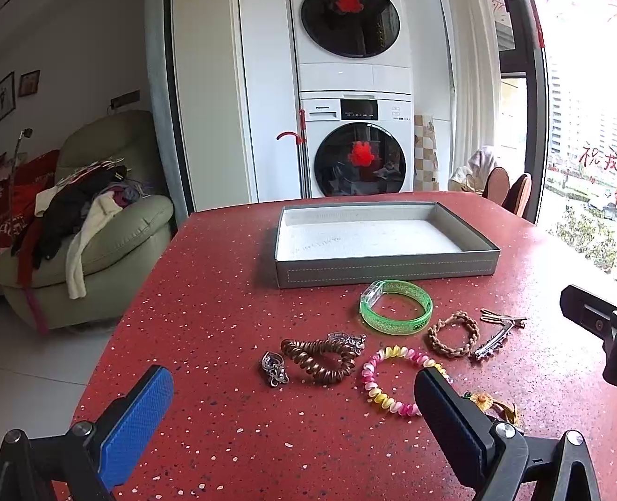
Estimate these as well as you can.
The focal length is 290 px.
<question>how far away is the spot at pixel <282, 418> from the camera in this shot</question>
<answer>17.4cm</answer>
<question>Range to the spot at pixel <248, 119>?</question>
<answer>132.9cm</answer>
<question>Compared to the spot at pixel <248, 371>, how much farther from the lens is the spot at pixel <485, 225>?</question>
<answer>27.5cm</answer>
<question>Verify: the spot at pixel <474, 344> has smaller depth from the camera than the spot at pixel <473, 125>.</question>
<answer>yes</answer>
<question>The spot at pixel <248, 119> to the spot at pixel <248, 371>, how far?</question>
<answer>137.4cm</answer>
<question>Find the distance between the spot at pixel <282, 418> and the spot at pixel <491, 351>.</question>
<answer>18.8cm</answer>
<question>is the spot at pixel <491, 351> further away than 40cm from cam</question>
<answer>no</answer>
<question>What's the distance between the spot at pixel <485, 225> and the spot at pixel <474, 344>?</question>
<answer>36.1cm</answer>
